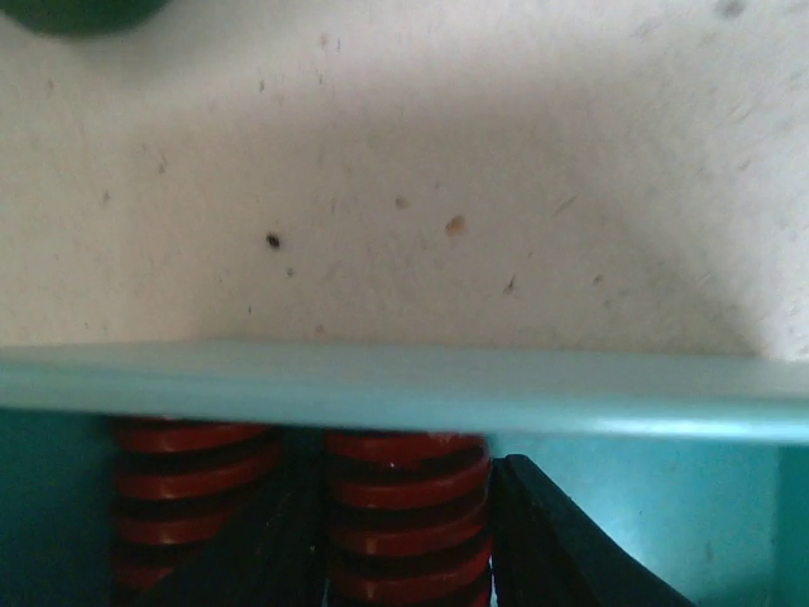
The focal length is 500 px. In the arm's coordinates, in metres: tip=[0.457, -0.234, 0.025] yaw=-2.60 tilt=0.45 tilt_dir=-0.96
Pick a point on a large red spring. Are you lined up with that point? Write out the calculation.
Large red spring: pixel (408, 534)
Spot straight below the gripper: (416, 482)
Gap right in the picture: about -0.001 m
Gap up in the picture: about -0.001 m
Picture right, in the arm's axes = (cos(yaw), sin(yaw)) = (cos(-2.60), sin(-2.60)) = (-0.857, -0.516)
Picture up, in the arm's axes = (-sin(yaw), cos(yaw)) = (0.516, -0.857)
Move = gap right * picture right + gap up * picture up = -0.001 * (-0.857, -0.516) + (-0.001) * (0.516, -0.857) = (0.000, 0.001) m
Target = tip + move = (0.457, -0.234) + (0.000, 0.001) = (0.457, -0.233) m
Distance to move = sqrt(0.000^2 + 0.001^2) = 0.001 m
Lined up (within 0.02 m)? 0.001 < 0.02, so yes
